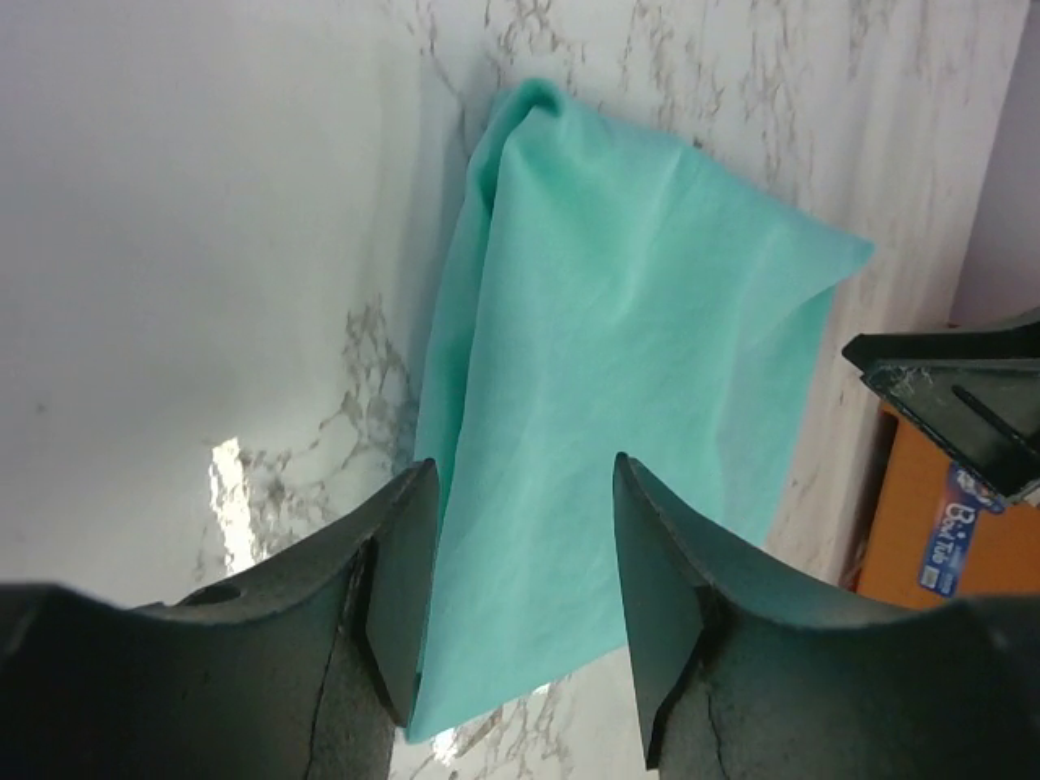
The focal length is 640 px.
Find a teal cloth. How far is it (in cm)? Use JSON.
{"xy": [634, 301], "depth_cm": 21.4}
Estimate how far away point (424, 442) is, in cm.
18.9
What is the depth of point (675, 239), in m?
0.212
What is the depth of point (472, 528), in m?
0.178
